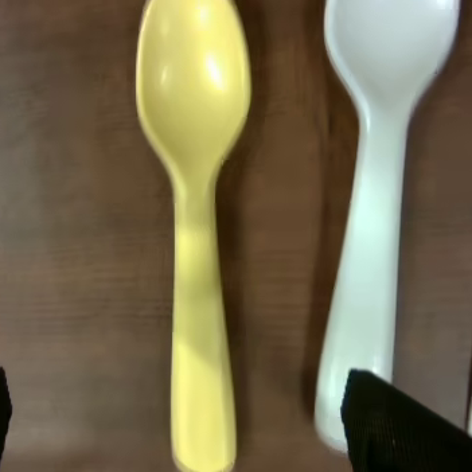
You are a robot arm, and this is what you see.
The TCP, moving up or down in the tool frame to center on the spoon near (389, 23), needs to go 7.3cm up.
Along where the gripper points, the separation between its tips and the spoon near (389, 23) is 5.5cm.
